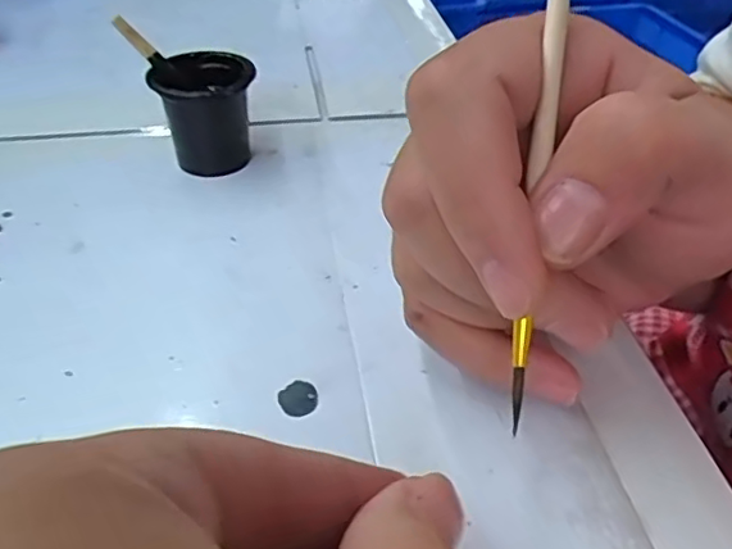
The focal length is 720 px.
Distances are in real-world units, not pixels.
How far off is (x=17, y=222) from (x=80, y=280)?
0.043 m

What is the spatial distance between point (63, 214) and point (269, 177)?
2.87 inches

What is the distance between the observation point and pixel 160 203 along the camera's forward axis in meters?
0.254

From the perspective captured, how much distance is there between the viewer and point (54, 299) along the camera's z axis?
0.708ft

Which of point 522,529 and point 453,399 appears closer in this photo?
point 522,529

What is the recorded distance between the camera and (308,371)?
7.58 inches

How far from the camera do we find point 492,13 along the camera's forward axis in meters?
1.318

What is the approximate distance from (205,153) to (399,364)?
0.124 meters

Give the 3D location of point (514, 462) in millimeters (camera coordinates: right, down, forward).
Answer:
(35, 44, 170)

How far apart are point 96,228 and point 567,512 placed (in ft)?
0.562

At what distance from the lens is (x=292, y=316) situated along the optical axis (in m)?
0.210

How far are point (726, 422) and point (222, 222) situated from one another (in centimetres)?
19.3

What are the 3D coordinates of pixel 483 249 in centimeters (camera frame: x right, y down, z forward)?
(2.2, -0.5, 13.6)

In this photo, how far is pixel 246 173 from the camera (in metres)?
0.273

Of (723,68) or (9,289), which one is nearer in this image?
(9,289)

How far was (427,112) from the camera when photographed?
0.136 m

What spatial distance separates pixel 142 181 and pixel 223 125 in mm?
39

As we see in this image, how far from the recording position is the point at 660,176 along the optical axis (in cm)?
13.2

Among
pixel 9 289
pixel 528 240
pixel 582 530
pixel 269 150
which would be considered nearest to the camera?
pixel 528 240

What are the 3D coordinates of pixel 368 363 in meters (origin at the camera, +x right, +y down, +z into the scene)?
(0.001, 0.024, 0.195)

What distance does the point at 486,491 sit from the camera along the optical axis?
0.539ft

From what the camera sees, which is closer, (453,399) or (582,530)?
(582,530)

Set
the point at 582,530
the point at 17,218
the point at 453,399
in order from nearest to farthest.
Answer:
the point at 582,530
the point at 453,399
the point at 17,218
